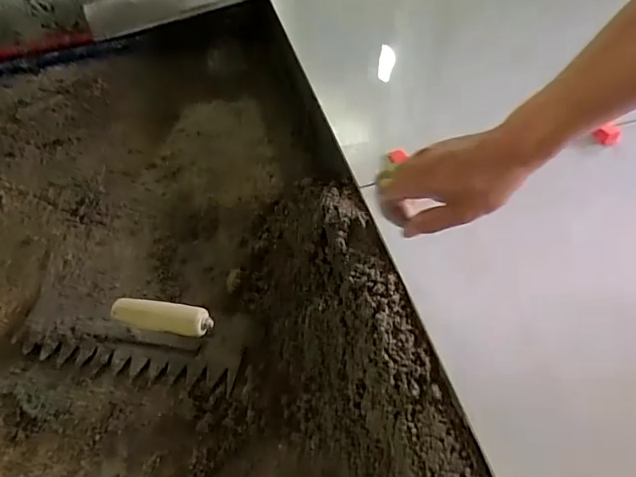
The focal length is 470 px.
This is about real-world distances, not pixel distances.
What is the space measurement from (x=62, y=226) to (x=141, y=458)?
35.7 cm

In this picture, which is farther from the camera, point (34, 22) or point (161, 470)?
point (34, 22)

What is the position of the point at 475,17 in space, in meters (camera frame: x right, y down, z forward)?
(0.429, -0.601, 1.267)

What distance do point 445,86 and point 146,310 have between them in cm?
135.4

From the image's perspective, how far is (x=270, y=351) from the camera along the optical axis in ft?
1.764

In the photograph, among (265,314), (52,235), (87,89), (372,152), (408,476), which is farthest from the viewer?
(372,152)

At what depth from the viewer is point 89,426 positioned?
505 millimetres

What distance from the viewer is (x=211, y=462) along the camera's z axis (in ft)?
1.553

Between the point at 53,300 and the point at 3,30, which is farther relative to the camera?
the point at 3,30

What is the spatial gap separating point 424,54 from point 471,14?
0.606 ft

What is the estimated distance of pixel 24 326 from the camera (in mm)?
567

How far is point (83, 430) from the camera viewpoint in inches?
19.80

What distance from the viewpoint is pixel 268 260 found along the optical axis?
0.603 m

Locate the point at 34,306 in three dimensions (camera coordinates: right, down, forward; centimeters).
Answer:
(-35.4, 8.6, 58.3)

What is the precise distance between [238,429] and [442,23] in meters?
1.184

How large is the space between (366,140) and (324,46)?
1.843 feet

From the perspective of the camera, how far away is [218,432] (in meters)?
0.490

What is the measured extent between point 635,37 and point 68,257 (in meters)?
0.664

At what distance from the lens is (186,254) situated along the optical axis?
651 millimetres

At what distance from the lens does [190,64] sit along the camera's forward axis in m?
0.889

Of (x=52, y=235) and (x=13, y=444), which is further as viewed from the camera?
(x=52, y=235)

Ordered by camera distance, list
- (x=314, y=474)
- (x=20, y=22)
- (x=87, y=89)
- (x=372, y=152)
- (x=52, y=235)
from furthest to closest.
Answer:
1. (x=372, y=152)
2. (x=20, y=22)
3. (x=87, y=89)
4. (x=52, y=235)
5. (x=314, y=474)

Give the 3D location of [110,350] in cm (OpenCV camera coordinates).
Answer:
(-24.4, 13.2, 54.8)
